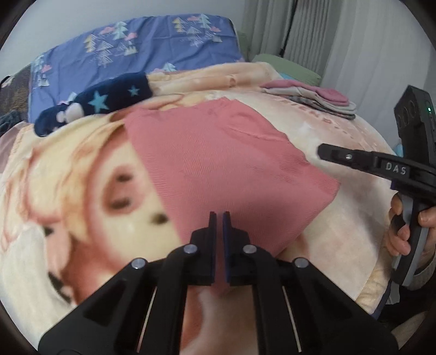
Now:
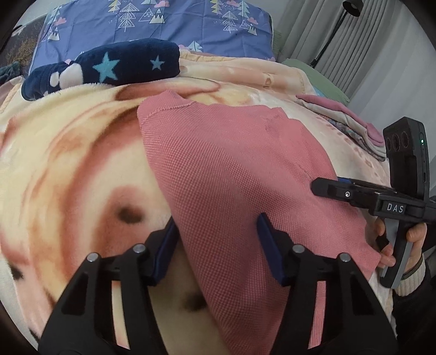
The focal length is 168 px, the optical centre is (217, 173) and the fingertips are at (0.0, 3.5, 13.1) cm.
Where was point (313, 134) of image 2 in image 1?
[257, 110]
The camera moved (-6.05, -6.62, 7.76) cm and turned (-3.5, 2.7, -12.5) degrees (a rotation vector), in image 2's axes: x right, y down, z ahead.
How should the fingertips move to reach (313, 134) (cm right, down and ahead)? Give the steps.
In image 1: (257, 110)
Lens distortion: too large to triangulate
Depth by eye ~ 25.4 cm
Right of the camera ~ 16.9 cm
Down from the camera ~ -6.8 cm
From the fingertips = (right, down, depth) - fingertips = (16.9, -6.8, 25.4) - (0.0, 3.5, 13.1) = (16.9, -10.3, 12.3) cm
If I closed now, would that point be between the fingertips? no
